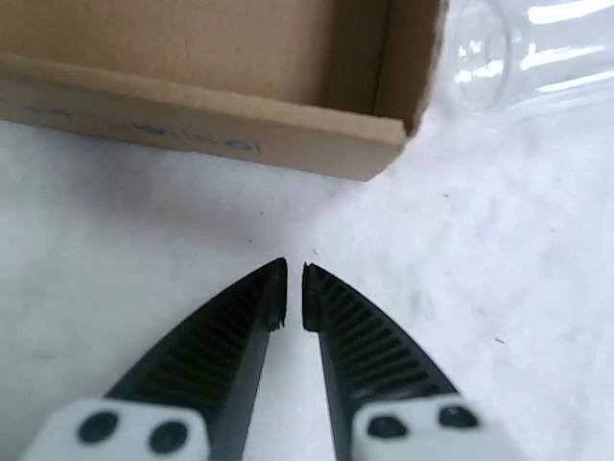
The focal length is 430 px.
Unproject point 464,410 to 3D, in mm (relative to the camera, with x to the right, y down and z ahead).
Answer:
(27, 32, 78)

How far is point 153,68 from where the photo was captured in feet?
0.516

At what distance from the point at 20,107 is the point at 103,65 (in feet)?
0.130

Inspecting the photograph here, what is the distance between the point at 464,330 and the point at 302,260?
6.7 cm

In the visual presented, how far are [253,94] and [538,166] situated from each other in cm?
11.2

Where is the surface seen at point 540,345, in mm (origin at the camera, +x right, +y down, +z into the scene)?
(85, 43, 165)

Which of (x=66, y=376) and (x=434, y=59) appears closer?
(x=434, y=59)

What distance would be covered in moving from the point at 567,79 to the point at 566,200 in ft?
0.149

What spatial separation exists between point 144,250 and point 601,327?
17.6cm

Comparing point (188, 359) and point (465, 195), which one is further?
point (465, 195)

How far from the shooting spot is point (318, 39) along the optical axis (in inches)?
6.31

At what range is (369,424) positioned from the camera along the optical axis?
0.247 ft

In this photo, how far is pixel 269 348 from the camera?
6.39 inches

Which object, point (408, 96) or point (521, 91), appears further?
point (521, 91)

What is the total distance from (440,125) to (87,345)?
0.155 meters

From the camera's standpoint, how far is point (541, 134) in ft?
0.555

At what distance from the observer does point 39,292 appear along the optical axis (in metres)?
0.158

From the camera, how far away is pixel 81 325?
158mm

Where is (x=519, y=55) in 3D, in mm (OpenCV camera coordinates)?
(75, -64, 159)

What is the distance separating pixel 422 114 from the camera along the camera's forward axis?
0.099m

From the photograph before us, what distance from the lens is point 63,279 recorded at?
0.158 meters
